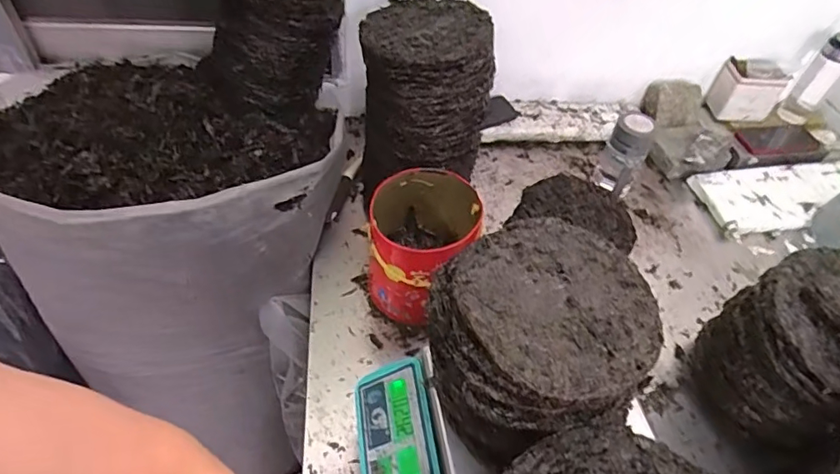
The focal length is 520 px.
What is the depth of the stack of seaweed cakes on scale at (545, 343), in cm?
53.2
